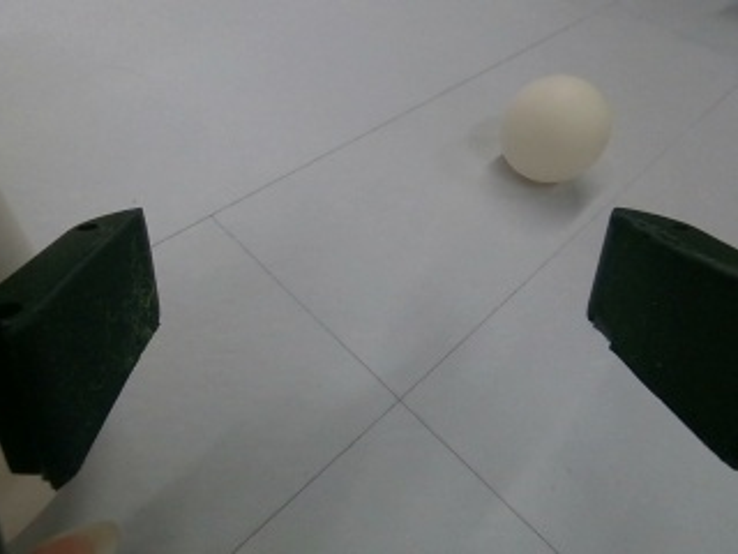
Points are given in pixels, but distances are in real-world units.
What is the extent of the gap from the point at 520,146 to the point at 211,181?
11.8cm

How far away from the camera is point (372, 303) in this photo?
0.159 m

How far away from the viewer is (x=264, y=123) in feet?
0.681

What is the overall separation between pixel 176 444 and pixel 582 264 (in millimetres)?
145

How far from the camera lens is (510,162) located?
7.82 inches

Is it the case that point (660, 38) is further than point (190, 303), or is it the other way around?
point (660, 38)

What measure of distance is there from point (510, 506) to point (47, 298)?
0.115 meters

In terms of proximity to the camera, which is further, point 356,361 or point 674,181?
point 674,181

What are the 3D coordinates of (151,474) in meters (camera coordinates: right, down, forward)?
(-0.054, 0.049, 0.119)

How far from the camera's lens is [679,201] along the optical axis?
0.209m

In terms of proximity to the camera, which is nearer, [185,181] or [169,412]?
[169,412]

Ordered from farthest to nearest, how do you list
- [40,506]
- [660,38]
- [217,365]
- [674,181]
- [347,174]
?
[660,38], [674,181], [347,174], [217,365], [40,506]

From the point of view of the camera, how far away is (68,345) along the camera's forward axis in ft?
0.217

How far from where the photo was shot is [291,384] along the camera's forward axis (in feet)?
0.456

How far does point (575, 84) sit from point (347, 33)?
0.432 ft

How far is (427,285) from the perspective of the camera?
166 mm

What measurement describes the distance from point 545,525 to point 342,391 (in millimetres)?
60

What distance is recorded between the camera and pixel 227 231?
16.9 centimetres

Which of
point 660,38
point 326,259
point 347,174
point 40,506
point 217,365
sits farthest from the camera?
point 660,38

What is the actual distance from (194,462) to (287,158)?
11.9cm

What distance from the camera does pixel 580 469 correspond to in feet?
0.443

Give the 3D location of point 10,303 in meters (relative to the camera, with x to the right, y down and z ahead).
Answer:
(-0.046, 0.003, 0.061)

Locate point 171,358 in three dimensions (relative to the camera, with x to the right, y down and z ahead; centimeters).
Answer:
(-5.6, 2.3, 13.8)
